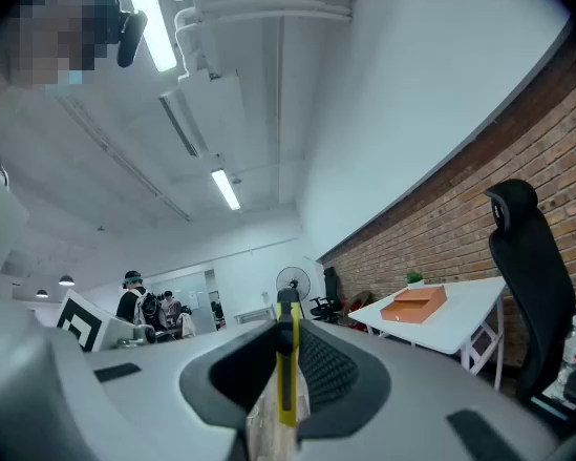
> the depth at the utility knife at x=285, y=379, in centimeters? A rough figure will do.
Somewhere near 9 centimeters.
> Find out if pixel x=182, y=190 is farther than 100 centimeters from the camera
Yes
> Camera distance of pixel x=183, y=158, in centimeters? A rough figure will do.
Approximately 233 centimeters.
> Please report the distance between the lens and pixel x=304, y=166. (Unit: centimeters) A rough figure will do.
289 centimeters, roughly.
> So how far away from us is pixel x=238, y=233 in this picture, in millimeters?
About 3977 millimeters from the camera.
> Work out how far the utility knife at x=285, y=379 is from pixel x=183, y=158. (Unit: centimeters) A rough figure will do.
Approximately 317 centimeters.
